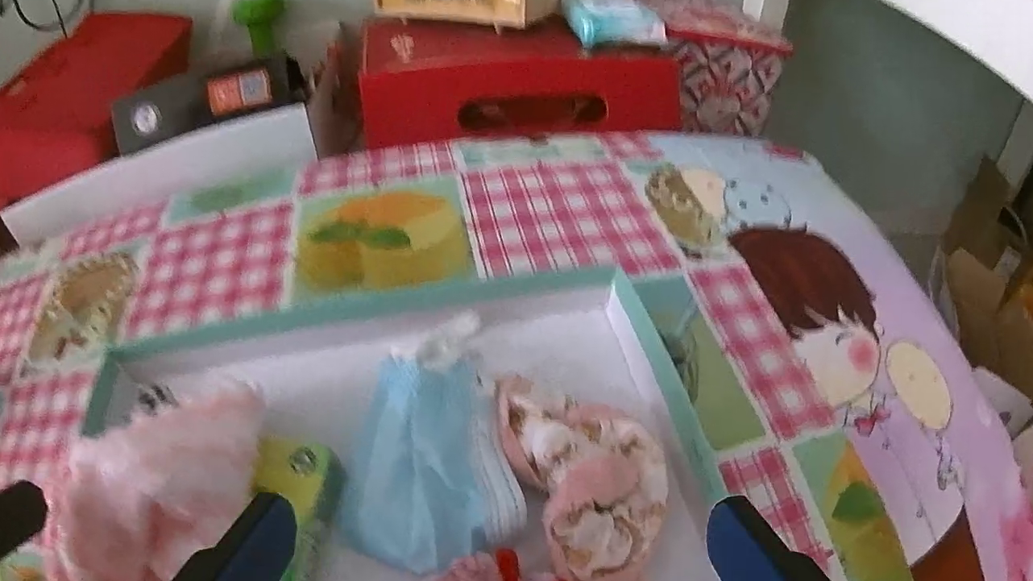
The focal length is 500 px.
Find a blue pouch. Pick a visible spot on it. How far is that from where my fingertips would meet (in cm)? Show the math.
Where the fingertips would meet: at (501, 488), depth ≈ 12.9 cm
Blue pouch: at (432, 494), depth ≈ 17.7 cm
Ahead = object depth − fingertip depth = 17.7 − 12.9 = 4.8 cm
Right of the fingertips ≈ -2.5 cm
Down from the fingertips ≈ 1.6 cm
Distance = √(ahead² + right² + down²) = √(4.8² + (-2.5)² + 1.6²) = 5.6 cm
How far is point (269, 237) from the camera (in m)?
0.311
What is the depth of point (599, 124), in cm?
46.6
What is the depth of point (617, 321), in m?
0.256
